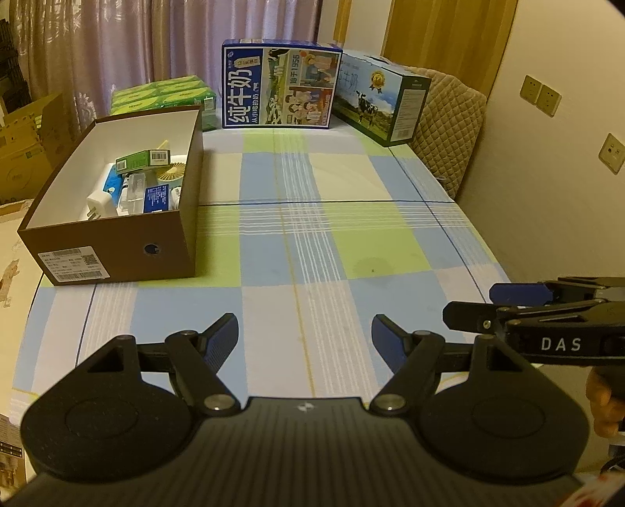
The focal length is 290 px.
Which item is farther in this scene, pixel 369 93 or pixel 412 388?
pixel 369 93

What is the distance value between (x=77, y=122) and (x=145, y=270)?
1.71 metres

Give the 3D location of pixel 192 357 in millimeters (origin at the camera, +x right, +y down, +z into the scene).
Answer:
(-34, 33, 79)

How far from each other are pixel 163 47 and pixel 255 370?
5.115 feet

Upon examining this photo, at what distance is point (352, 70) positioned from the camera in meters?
0.67

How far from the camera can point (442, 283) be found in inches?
16.65

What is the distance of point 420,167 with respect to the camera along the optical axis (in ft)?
2.20

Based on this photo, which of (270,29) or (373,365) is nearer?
(373,365)

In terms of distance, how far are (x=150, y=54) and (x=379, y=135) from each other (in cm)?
133.6

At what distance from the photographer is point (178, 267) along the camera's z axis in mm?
354

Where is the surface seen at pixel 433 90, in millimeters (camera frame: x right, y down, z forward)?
(417, -515, 787)

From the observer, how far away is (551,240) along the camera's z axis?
0.71 meters

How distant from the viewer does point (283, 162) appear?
601 millimetres

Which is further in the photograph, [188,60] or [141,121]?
[188,60]

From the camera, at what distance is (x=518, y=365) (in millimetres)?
65

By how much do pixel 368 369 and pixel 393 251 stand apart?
0.21 metres

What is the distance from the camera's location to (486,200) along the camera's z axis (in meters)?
1.00

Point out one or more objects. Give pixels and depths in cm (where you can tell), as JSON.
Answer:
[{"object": "green pack", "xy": [164, 91], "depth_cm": 61.3}, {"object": "blue milk carton", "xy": [279, 87], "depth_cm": 62.5}, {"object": "green carton", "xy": [143, 159], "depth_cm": 42.8}, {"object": "clear plastic case", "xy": [133, 190]}, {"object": "brown open box", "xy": [117, 249], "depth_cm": 30.4}, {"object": "white plug adapter", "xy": [98, 204], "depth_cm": 37.5}]
